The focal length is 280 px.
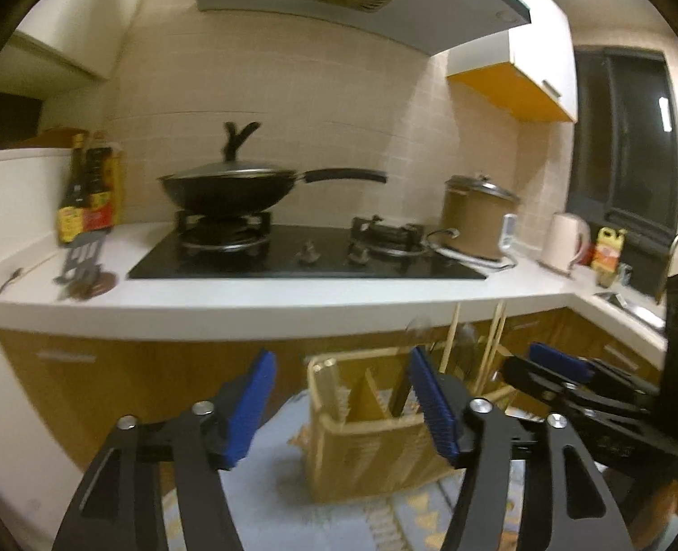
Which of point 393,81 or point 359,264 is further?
point 393,81

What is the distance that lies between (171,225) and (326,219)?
509 mm

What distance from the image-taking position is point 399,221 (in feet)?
3.374

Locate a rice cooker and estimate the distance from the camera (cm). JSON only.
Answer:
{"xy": [476, 225], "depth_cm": 75.0}

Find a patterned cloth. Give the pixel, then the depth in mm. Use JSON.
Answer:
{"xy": [271, 472], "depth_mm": 226}

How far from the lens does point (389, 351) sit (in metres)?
0.222

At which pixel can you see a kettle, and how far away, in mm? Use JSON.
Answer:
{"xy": [564, 243], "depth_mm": 796}

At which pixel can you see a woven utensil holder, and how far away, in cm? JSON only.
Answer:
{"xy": [370, 441], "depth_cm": 15.5}

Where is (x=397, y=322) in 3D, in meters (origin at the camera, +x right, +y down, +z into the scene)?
(0.088, 0.071, 0.409)

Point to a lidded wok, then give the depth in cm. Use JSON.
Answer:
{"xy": [231, 189], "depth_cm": 44.7}

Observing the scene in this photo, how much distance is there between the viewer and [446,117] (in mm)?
923

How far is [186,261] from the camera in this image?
0.426m

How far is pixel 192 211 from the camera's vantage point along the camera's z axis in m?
0.493

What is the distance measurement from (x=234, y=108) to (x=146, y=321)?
712 millimetres

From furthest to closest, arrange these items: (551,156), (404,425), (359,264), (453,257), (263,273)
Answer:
(551,156), (453,257), (359,264), (263,273), (404,425)

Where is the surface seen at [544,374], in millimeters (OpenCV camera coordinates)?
(129, 61, 130)

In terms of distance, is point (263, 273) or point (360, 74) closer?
point (263, 273)

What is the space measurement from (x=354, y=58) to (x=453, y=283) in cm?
81.5

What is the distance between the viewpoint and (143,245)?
0.494 metres

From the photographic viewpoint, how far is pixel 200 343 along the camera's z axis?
12.93 inches

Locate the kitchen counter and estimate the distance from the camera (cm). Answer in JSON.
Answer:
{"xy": [298, 301], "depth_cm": 35.7}

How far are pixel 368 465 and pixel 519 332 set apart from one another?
0.614m

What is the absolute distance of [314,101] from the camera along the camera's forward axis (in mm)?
770
